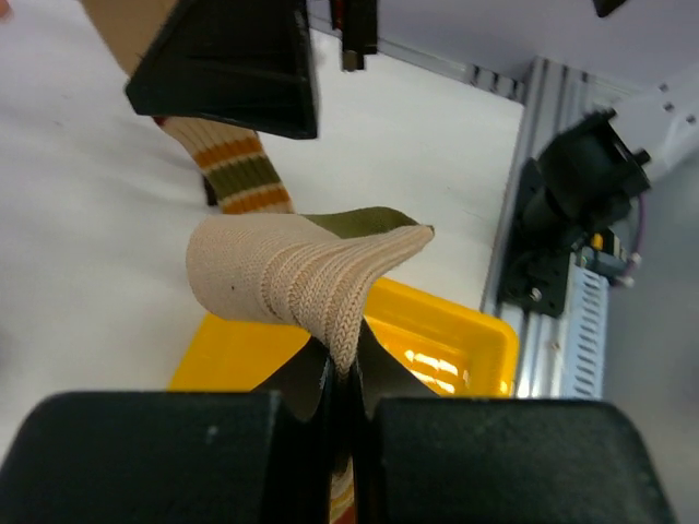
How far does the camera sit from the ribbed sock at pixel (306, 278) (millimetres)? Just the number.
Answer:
110
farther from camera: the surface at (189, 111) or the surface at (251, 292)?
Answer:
surface at (189, 111)
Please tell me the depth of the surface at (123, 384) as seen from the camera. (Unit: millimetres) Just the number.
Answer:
357
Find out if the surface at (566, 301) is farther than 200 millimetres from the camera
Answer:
Yes.
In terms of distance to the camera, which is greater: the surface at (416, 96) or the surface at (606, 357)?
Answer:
surface at (416, 96)
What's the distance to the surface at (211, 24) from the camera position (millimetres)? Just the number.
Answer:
143
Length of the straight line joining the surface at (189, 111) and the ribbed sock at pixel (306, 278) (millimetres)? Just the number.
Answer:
104
